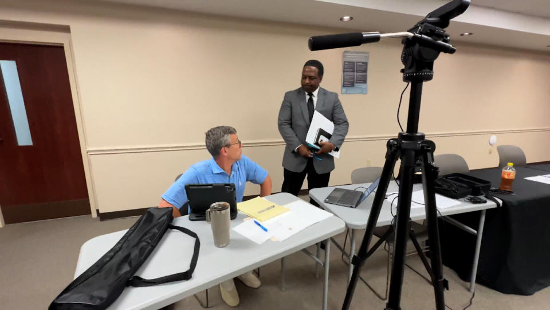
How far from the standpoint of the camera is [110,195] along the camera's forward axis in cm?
279

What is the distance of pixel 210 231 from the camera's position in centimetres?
112

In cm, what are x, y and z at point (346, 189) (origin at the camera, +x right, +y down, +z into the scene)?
(51, 24, 173)

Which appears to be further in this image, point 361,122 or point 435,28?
point 361,122

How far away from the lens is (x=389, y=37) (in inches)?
28.8

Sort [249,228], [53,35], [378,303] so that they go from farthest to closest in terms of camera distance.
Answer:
[53,35] > [378,303] > [249,228]

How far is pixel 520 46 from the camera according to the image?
13.8 feet

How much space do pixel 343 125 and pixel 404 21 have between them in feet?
5.98

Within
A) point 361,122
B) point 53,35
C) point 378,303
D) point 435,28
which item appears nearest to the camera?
point 435,28

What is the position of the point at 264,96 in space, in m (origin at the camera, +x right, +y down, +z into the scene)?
(-0.13, -0.77, 3.15)

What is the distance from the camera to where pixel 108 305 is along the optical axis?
70 centimetres

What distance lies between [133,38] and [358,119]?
10.0 ft

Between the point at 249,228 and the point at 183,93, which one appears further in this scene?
the point at 183,93

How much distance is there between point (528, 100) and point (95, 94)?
283 inches

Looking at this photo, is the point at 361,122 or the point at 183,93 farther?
the point at 361,122

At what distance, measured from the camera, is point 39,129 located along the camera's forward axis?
266 centimetres

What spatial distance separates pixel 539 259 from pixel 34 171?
4758 mm

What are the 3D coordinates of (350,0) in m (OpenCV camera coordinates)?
(0.77, -1.58, 2.48)

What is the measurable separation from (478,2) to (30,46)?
499 centimetres

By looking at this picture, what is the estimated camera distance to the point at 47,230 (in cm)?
259

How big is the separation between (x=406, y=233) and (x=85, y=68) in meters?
3.14

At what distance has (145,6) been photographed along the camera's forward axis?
2.55 meters

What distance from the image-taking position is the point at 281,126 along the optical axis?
7.43 feet
